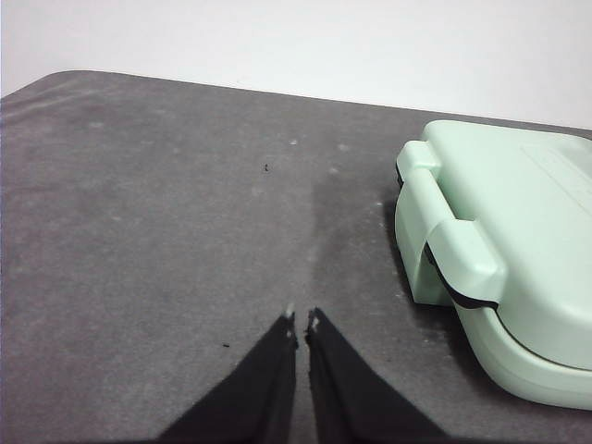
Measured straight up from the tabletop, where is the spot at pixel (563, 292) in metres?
0.088 metres
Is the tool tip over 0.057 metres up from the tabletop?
yes
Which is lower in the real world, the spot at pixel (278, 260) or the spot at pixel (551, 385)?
the spot at pixel (278, 260)
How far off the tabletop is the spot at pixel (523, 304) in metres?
0.077 metres
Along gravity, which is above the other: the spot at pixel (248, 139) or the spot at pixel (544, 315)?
the spot at pixel (544, 315)
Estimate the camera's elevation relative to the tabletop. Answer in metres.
0.209 metres
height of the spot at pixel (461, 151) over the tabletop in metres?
0.088 metres
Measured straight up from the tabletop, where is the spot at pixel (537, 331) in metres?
0.071 metres
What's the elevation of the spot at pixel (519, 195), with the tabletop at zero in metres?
0.089 metres
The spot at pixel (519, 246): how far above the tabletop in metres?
0.088 metres
